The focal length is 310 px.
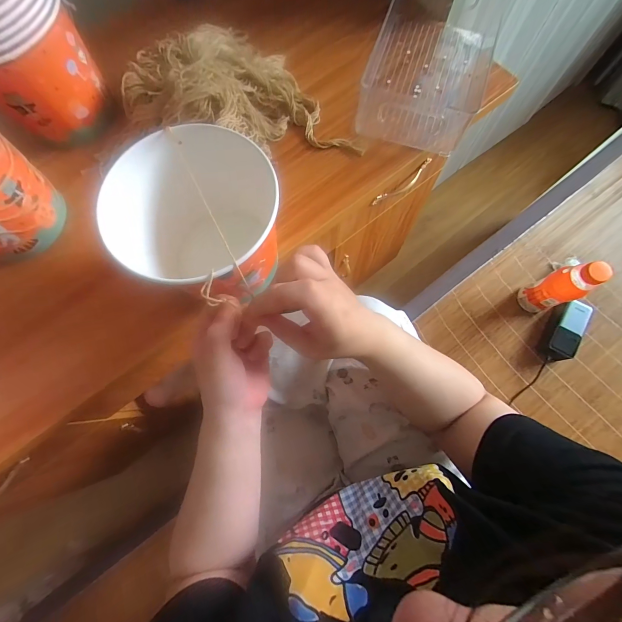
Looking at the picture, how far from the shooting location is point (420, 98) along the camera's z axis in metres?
0.47

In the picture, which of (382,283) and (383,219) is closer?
(383,219)

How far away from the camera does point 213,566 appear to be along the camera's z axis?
0.34m

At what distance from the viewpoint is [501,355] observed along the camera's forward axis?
0.71m

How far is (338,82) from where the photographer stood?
1.539 ft

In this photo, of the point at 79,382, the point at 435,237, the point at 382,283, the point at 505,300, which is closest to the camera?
the point at 79,382

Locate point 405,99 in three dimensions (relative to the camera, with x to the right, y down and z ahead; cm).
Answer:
(14.2, -31.7, 46.4)

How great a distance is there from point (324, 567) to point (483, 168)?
133.4 centimetres

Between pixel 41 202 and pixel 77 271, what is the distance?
0.09m

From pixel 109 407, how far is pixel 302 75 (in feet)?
1.98

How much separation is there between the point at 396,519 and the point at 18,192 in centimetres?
55.4

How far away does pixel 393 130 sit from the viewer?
45.2 centimetres

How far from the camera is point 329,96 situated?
0.47 metres

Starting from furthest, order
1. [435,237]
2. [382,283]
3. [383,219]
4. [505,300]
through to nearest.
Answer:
[382,283] → [435,237] → [505,300] → [383,219]

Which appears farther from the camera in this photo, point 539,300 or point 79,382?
point 539,300

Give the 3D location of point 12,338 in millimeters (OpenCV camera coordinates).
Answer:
(-375, 34, 390)

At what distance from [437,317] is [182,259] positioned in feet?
1.87

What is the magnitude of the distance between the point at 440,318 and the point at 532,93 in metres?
0.91

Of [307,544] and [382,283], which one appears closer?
[307,544]

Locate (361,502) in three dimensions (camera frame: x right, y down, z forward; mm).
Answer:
(57, 216, 349)

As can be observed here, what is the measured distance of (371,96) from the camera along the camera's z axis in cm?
46.2

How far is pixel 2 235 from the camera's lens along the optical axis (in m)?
0.37

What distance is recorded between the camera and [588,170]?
2.626ft
